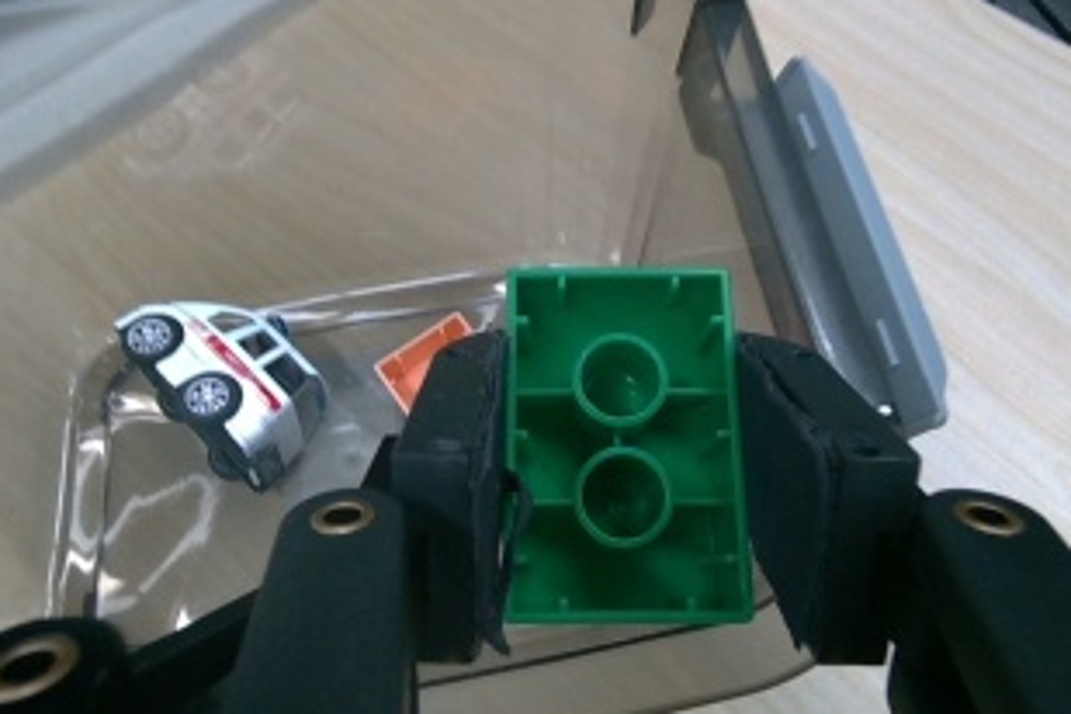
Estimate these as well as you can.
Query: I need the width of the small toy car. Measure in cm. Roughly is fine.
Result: 4 cm
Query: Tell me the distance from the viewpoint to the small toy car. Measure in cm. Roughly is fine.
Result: 22 cm
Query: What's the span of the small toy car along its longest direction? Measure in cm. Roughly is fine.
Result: 6 cm
